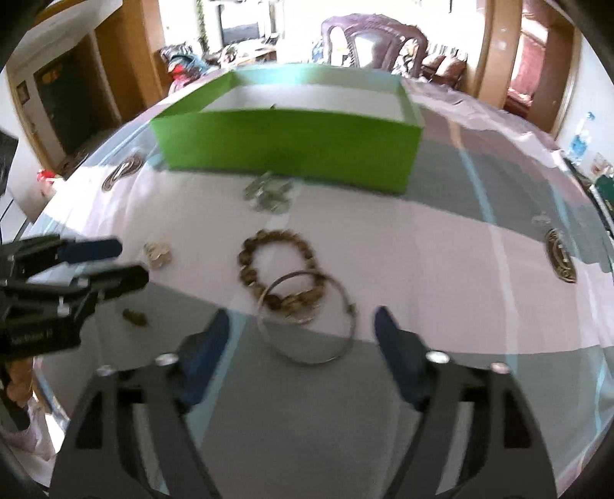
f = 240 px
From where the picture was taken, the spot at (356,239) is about 17.9 centimetres away.
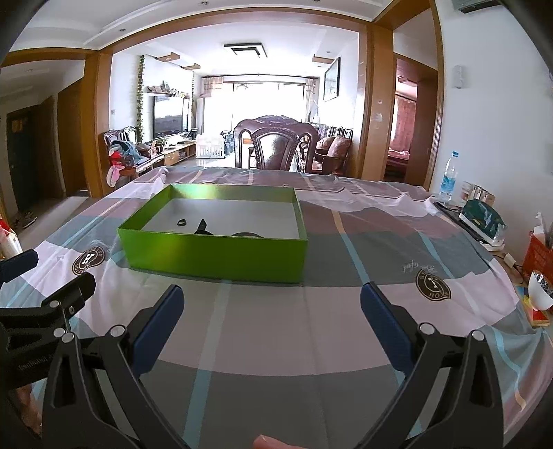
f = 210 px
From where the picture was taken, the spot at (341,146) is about 247.1 centimetres away.
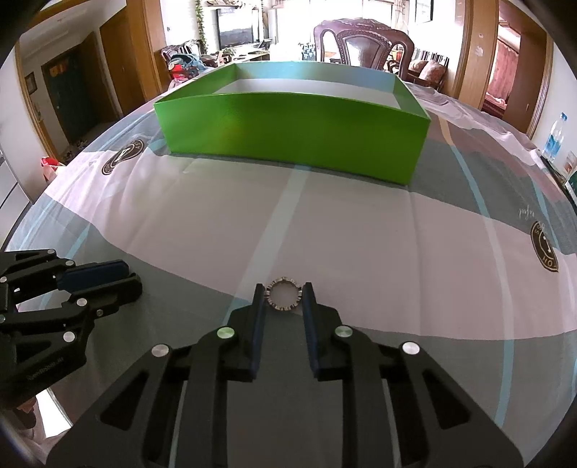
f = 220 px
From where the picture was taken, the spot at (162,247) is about 15.4 centimetres away.
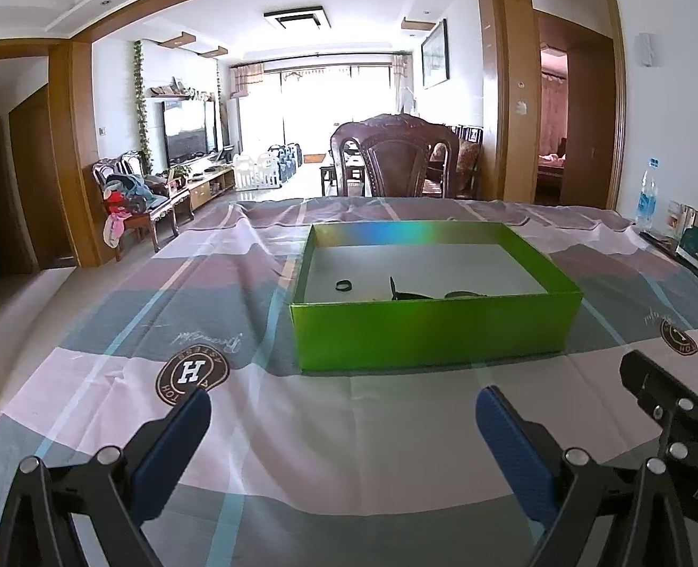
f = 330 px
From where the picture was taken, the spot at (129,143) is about 282.6 centimetres away.
